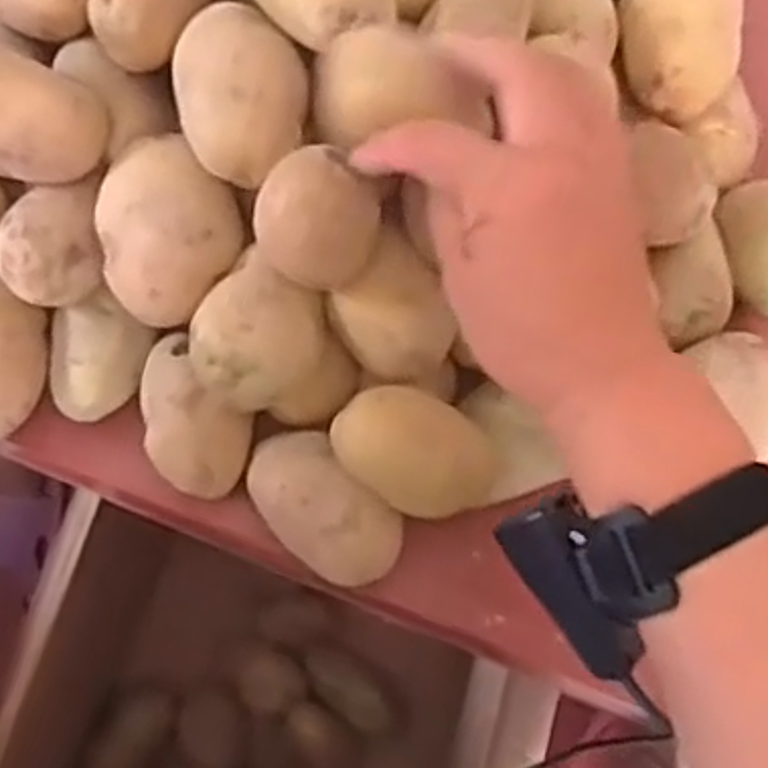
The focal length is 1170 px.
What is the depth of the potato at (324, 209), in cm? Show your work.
Endpoints: (316, 145), (316, 290)
Physical size ≈ 6.2 cm
Apparent size = 290 - 145 = 145 px
Distance from the camera = focal length × physical size / apparent size = 1170 × 6.2 / 145 = 50.0 cm
